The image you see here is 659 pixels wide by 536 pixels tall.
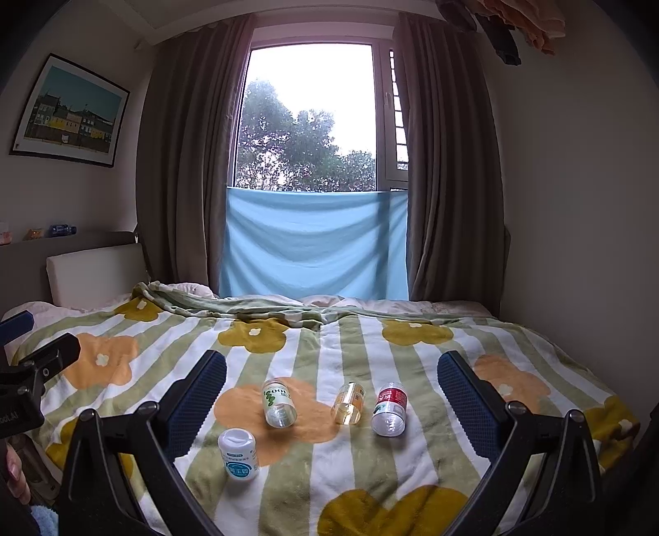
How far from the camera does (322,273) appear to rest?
1431mm

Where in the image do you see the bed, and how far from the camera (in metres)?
(535, 351), 0.587 metres

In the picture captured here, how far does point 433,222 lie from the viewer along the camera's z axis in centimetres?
117.6

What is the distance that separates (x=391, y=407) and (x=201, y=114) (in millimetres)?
1515

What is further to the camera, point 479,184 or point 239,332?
point 479,184

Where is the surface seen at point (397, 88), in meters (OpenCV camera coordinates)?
(0.381, -1.090, 1.091)

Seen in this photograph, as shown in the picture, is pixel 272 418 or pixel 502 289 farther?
pixel 502 289

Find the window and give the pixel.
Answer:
(312, 120)

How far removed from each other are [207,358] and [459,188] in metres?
1.379

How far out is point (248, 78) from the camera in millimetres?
1185

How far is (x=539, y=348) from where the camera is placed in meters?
0.591

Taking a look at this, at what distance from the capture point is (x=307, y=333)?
2.786 feet

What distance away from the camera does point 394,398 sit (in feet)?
1.459

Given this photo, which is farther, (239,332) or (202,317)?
(202,317)

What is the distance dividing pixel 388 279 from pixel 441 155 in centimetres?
77.4

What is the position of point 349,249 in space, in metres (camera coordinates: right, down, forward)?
(0.107, -0.181, 1.417)

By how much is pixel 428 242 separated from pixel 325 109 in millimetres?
989

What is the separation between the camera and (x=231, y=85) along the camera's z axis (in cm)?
101.2

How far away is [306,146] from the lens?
1.322 metres
